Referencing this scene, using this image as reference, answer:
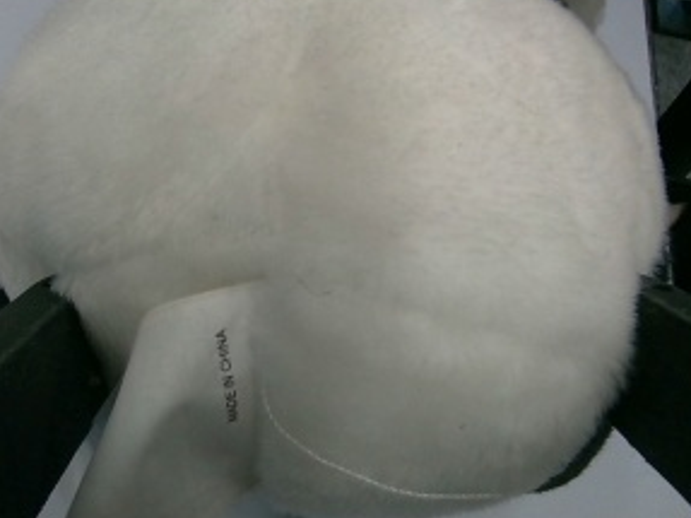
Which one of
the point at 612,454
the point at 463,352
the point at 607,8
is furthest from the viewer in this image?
the point at 607,8

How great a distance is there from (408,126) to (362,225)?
14 mm

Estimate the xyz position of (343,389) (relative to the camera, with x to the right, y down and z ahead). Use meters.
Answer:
(0.000, 0.016, 0.064)

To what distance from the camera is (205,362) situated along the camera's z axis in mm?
66

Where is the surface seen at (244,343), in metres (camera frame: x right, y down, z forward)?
(-0.013, 0.011, 0.067)

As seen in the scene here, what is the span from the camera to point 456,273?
0.205 feet

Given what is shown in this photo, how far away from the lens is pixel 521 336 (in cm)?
6.5

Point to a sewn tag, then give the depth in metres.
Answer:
[203, 408], 0.067 metres

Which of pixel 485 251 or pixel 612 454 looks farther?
pixel 612 454

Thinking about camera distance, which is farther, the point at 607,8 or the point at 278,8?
the point at 607,8

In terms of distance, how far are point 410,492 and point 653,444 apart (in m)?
0.038

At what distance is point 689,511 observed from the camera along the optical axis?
0.183 metres

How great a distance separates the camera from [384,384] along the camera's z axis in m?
0.063

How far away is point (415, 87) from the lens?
6.7 centimetres

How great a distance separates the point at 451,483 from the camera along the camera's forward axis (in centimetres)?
6.8

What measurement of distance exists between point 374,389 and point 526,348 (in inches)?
0.76

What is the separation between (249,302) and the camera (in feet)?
0.218

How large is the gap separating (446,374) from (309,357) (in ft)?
0.054
